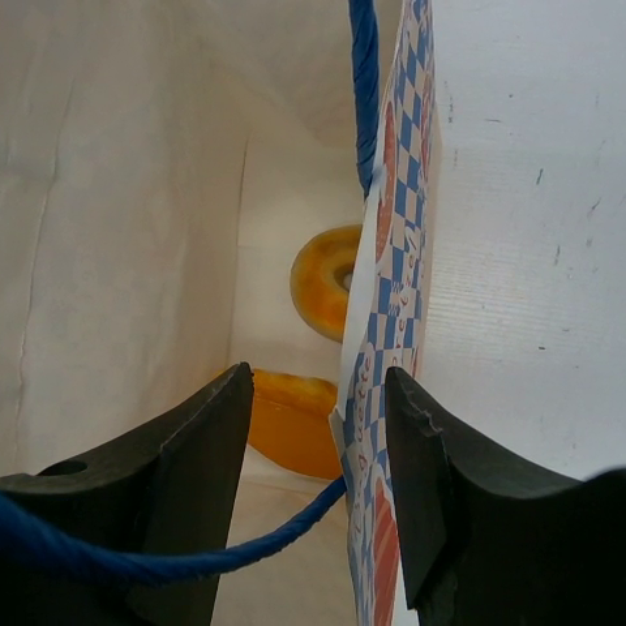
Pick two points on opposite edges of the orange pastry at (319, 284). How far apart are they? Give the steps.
True span ≈ 7.1 cm
Endpoints: (312, 327), (330, 230)
Span in the image = sqrt((330 - 312)^2 + (327 - 230)^2) = 99 px
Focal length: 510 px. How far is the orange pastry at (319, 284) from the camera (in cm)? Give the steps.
Distance = focal length * true span / span in the image = 510 * 7.1 / 99 = 36.6 cm
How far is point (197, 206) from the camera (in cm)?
31.0
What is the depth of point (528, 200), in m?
0.379
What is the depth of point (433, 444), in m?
0.088
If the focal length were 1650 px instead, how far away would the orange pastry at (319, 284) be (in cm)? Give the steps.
Distance = focal length * true span / span in the image = 1650 * 7.1 / 99 = 118.3 cm
